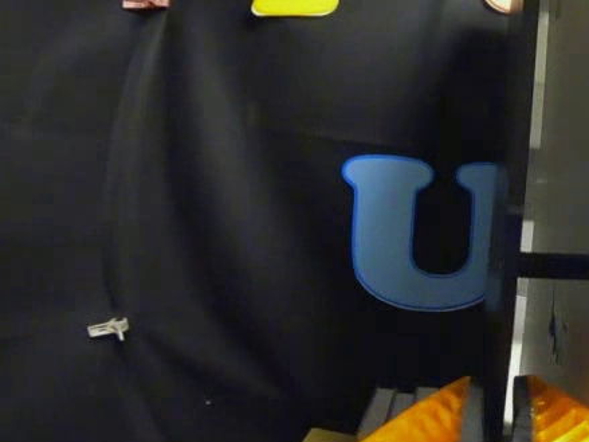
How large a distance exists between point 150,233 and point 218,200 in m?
0.133

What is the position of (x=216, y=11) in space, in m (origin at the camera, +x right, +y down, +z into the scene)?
(-0.128, -0.276, 0.488)

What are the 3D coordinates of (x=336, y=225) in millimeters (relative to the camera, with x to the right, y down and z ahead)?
(45, 5, 469)

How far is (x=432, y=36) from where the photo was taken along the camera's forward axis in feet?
1.323

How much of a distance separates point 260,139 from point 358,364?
310 millimetres

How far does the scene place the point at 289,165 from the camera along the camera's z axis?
476 millimetres

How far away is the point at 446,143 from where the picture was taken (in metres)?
0.417

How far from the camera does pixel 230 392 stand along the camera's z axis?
1.951 ft

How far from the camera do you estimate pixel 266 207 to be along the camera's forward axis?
495 millimetres

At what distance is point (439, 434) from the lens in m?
0.095

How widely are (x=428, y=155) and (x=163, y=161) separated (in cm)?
34.0

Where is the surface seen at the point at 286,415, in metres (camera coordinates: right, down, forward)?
(-0.043, 0.297, 0.555)

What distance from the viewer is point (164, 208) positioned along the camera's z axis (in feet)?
1.846

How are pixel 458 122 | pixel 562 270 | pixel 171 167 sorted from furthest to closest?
pixel 171 167
pixel 458 122
pixel 562 270

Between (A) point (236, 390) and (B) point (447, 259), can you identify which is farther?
(A) point (236, 390)

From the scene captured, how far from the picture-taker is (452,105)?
409 mm

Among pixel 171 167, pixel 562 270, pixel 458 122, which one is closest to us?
pixel 562 270

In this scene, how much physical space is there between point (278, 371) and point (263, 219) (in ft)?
0.720

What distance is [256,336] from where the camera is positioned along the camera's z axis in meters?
0.542

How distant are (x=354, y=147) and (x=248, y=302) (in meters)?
0.250

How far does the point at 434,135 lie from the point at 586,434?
387 mm

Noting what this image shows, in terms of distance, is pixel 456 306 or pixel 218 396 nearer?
pixel 456 306
